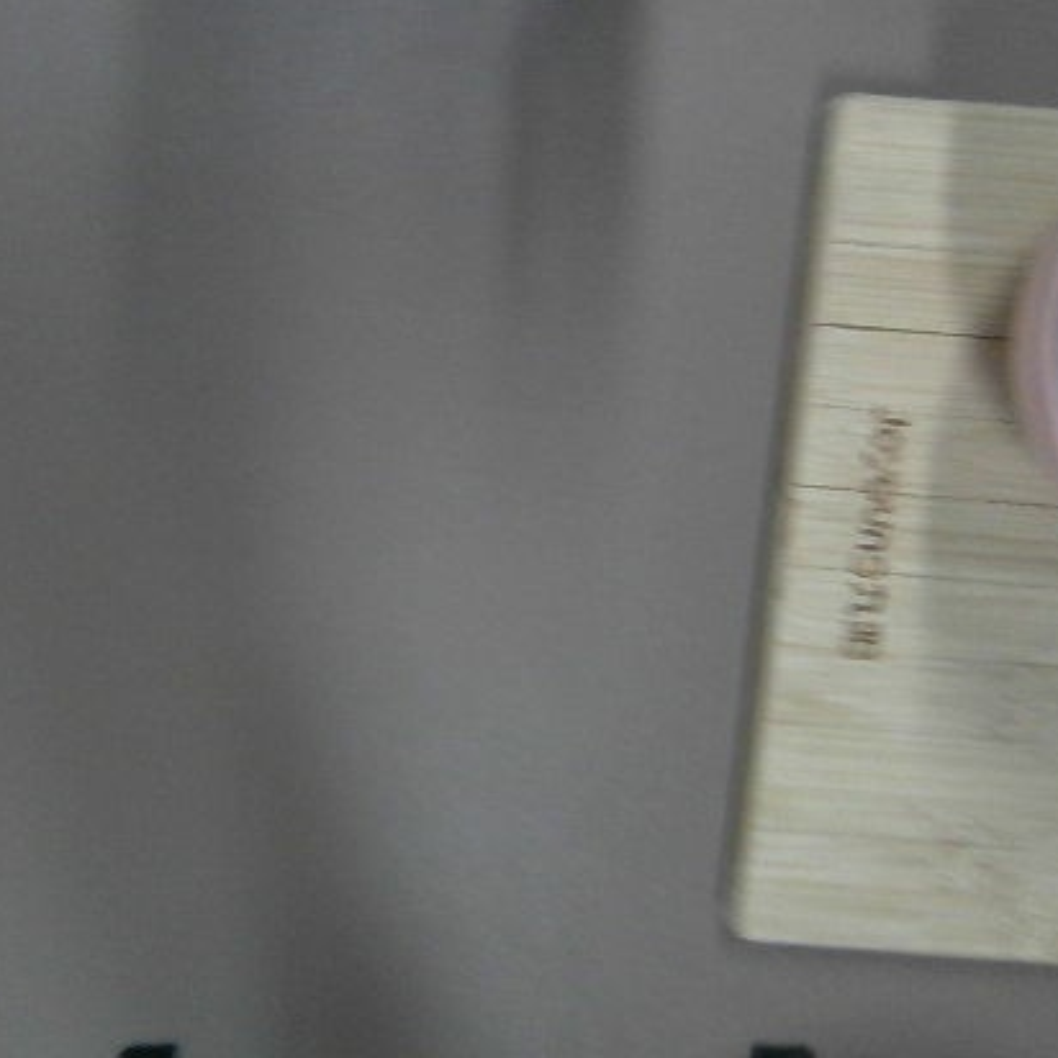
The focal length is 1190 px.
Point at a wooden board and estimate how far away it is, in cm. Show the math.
Position in the image: (964, 776)
Edge pixels: (953, 952), (1017, 110)
Size in the image = sqrt((1017 - 953)^2 + (952 - 110)^2) = 844 px
Physical size ≈ 23.7 cm
Distance = focal length * physical size / size in the image = 1190 * 23.7 / 844 = 33.4 cm
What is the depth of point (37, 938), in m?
0.35
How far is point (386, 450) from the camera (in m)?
0.35
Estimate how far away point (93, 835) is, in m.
0.35
